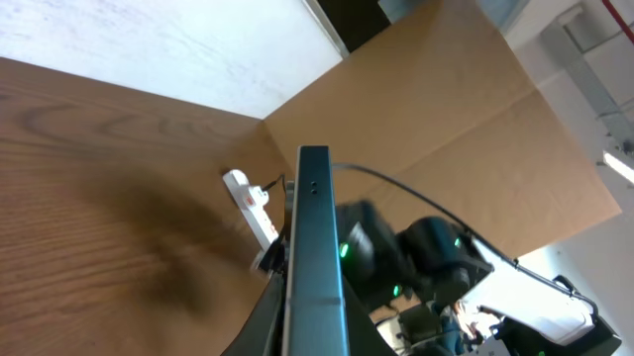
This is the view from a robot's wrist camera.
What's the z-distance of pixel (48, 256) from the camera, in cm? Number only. 34.3
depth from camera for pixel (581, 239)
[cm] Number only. 298.4
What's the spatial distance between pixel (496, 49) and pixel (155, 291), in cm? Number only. 104.2
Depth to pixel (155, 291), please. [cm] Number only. 43.1
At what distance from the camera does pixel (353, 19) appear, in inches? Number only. 36.9
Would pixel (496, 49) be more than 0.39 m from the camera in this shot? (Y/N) Y
